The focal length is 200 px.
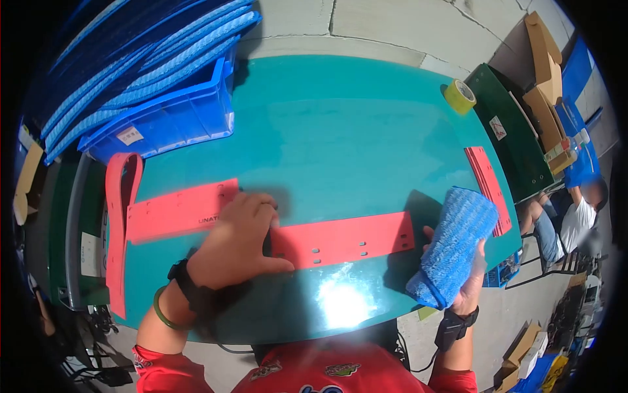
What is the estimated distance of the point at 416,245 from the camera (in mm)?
300

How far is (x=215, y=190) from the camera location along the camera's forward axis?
264mm

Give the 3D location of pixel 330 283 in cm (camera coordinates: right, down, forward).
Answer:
(1.6, 12.1, 27.0)

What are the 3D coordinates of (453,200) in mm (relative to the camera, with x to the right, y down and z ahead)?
(181, 2, 229)

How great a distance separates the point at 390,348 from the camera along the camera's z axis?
37.7cm

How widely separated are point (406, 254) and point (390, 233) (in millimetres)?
45

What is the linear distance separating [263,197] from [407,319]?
1.125 meters

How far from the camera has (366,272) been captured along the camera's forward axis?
0.278 metres

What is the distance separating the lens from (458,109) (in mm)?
447

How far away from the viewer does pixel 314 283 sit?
268mm

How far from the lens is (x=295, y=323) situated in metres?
0.248

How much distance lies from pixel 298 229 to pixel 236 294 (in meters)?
0.133

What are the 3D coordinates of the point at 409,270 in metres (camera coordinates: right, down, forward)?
(0.145, 0.116, 0.287)

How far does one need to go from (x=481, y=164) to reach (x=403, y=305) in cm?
36.9

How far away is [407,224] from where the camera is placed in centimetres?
30.4

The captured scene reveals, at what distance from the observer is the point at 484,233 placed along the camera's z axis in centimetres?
19.4

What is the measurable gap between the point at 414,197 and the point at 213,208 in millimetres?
327

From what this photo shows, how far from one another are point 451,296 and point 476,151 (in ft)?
1.214
